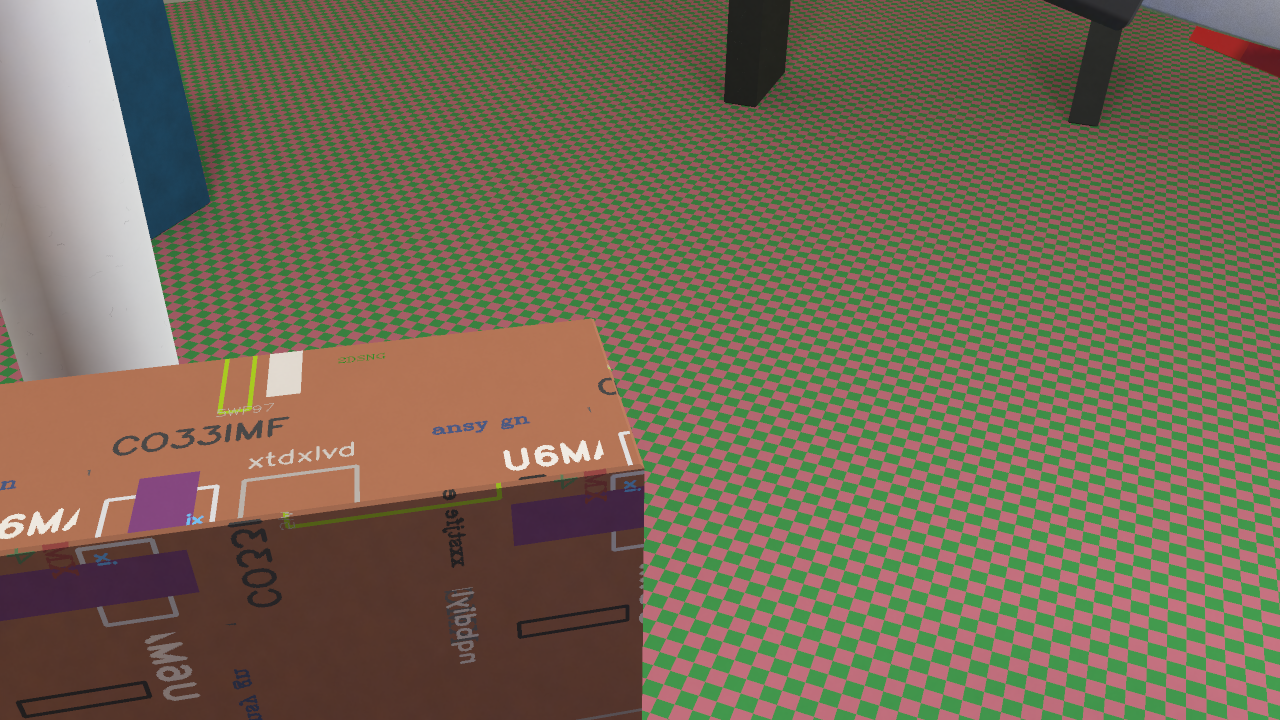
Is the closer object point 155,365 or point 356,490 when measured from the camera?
point 356,490

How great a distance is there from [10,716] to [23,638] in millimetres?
25

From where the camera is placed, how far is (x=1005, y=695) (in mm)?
1294

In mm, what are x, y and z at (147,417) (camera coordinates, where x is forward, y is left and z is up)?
(259, 113, -13)

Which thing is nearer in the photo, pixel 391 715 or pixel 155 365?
pixel 391 715

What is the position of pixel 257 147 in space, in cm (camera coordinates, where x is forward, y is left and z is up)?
(253.6, 86.2, 47.9)

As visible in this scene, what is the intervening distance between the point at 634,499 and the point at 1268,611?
1.422 m

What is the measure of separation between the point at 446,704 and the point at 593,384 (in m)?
0.087

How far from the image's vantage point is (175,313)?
1.959 m

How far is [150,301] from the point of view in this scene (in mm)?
321

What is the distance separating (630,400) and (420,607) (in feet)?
4.931

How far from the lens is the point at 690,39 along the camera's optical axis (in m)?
3.153

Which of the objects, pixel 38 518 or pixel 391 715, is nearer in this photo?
pixel 38 518

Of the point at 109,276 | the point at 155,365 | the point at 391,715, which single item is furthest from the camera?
the point at 155,365

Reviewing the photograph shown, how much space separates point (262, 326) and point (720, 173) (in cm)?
102.7

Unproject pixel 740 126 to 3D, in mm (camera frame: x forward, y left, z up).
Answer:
(2649, -237, 550)

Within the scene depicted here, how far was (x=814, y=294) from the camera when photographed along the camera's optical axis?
6.639 ft

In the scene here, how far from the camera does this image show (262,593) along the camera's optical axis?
24.3 centimetres

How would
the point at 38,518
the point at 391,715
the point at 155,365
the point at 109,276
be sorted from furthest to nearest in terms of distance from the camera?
the point at 155,365 → the point at 109,276 → the point at 391,715 → the point at 38,518

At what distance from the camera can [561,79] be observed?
289.4 centimetres

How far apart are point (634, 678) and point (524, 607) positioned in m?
0.041

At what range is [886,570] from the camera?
145.8 cm

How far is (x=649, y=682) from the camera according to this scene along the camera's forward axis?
1.307 metres
